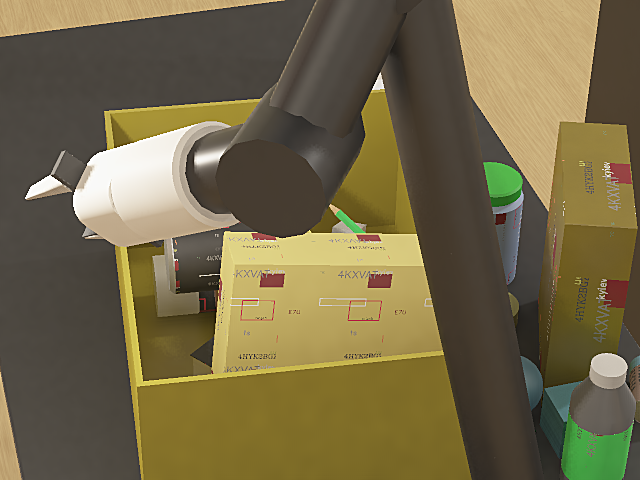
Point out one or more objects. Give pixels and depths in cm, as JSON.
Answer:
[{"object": "bottle", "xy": [599, 423], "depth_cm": 136.5}]

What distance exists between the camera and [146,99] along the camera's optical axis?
75.80 inches

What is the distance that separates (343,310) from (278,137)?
0.513 m

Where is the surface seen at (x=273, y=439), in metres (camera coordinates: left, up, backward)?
(0.038, -0.163, -1.339)

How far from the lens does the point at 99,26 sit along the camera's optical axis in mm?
2059

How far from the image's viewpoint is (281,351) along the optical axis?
137.5 cm

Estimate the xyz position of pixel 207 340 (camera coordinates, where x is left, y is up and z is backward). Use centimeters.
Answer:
(10.8, -9.7, -157.9)

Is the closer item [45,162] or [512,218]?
[512,218]

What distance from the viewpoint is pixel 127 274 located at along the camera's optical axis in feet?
4.563

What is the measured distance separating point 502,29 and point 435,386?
2.317 meters

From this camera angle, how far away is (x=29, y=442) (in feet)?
4.820

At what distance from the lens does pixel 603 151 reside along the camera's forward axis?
1.471 m

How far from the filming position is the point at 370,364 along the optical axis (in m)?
1.307

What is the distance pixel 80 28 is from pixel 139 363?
2.793 ft

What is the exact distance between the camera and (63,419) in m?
1.493

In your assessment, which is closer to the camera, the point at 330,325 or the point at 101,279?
the point at 330,325

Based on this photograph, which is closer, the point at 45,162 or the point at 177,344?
the point at 177,344

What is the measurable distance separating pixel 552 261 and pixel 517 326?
0.443 feet
